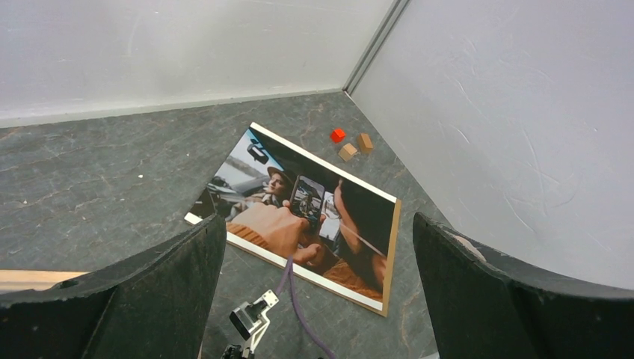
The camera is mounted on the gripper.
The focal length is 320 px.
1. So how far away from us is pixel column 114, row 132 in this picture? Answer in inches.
23.6
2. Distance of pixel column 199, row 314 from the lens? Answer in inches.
4.6
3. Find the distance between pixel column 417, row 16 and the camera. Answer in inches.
32.3
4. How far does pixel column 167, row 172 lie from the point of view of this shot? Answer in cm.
59.8
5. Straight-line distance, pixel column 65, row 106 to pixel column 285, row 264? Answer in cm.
48.8
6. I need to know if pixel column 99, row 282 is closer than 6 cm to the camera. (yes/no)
no
